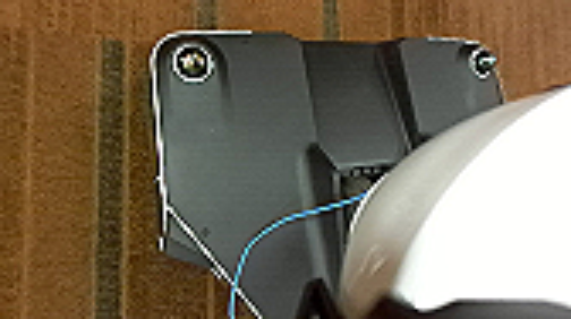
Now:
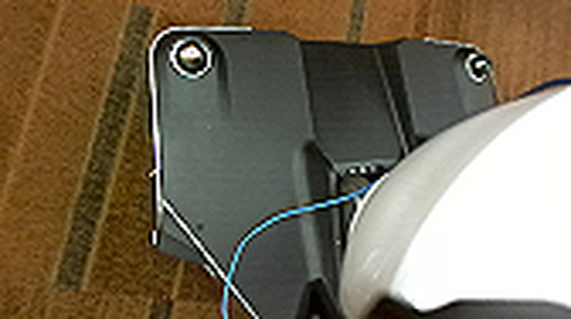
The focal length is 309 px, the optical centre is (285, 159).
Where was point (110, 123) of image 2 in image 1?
[109, 167]
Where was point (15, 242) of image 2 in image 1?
[48, 302]
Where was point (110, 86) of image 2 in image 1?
[100, 130]
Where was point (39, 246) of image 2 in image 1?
[71, 300]
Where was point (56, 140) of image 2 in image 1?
[61, 196]
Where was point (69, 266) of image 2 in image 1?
[105, 312]
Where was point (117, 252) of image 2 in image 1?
[147, 289]
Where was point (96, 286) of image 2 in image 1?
out of view
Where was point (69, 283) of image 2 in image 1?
out of view
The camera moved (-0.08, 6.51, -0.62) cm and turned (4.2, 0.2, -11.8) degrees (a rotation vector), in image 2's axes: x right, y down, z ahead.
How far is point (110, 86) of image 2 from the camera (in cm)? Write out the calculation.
Same point in image 1: (100, 130)
Lens distortion: small
With the camera's turn undone = (100, 130) rotated by (-4.2, -0.2, 11.8) degrees = (108, 116)
Shift in y = 116 - 86 = 30 px
Pixels from centre = 116 - 159 = -43 px
Depth = (focal length * move down - pixels from centre * move ahead) / shift = (309 * 6.51 - (-43) * (-0.62)) / 30 = (2011.59 - 26.66) / 30 = 1984.93 / 30 = 66.2 cm
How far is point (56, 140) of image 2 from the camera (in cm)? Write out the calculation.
Same point in image 1: (61, 196)
Lens distortion: small
With the camera's turn undone = (61, 196) rotated by (-4.2, -0.2, 11.8) degrees = (53, 172)
Shift in y = 172 - 140 = 32 px
Pixels from centre = 172 - 159 = 13 px
Depth = (focal length * move down - pixels from centre * move ahead) / shift = (309 * 6.51 - 13 * (-0.62)) / 32 = (2011.59 - (-8.06)) / 32 = 2019.65 / 32 = 63.1 cm
